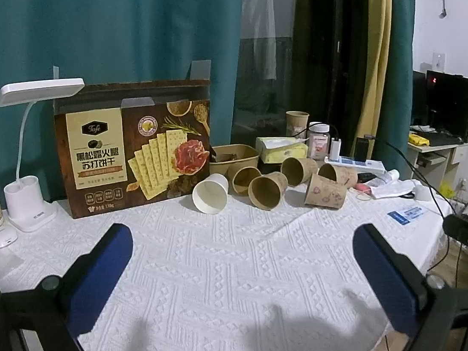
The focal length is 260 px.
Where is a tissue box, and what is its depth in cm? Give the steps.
Location: (274, 150)
Endpoints: (256, 150), (307, 150)
Span in the image = 307 - 256 = 51 px
Physical span ~ 14.1 cm
Distance = focal length * physical span / span in the image = 260 * 14.1 / 51 = 71.9 cm
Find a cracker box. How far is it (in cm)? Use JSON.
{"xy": [132, 144], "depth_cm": 48.5}
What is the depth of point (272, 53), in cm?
144.3
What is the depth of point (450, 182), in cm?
147.0
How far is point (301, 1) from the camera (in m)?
1.278
